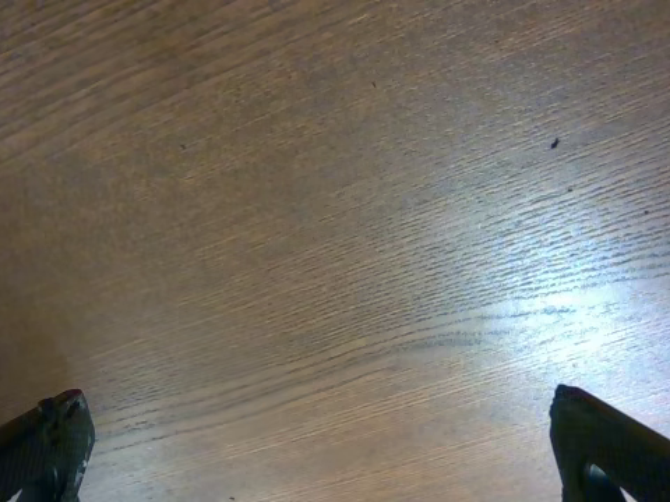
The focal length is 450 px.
Determine whether the spot at 318,113 is positioned farther from the camera than the spot at 595,326. Answer yes or no.
Answer: No.
Determine whether the spot at 374,329 is positioned farther from the camera than the spot at 536,134. Answer yes or no.
Answer: Yes.
Determine whether the spot at 141,148 is positioned farther from the camera than the spot at 317,386. Answer yes or no.
Answer: No.
dist the spot at 317,386 to the spot at 318,113, in m?
Answer: Straight line: 0.147 m.
What's the camera depth reading for the spot at 137,370, in m?
Answer: Approximately 0.239 m.
